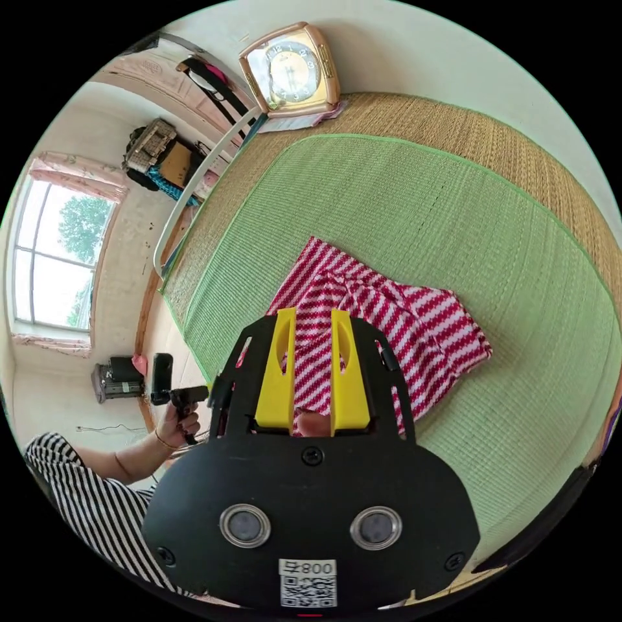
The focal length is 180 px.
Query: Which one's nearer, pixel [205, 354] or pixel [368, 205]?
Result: pixel [368, 205]
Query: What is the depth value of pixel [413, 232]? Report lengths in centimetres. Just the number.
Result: 19.0
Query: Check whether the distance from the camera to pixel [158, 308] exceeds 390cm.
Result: nope
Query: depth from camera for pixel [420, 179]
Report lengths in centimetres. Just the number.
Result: 18.5
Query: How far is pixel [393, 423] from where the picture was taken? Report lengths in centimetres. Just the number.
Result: 5.7
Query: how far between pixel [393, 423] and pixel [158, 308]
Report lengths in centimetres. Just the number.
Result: 235.3
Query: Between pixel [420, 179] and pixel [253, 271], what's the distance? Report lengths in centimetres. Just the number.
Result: 30.6
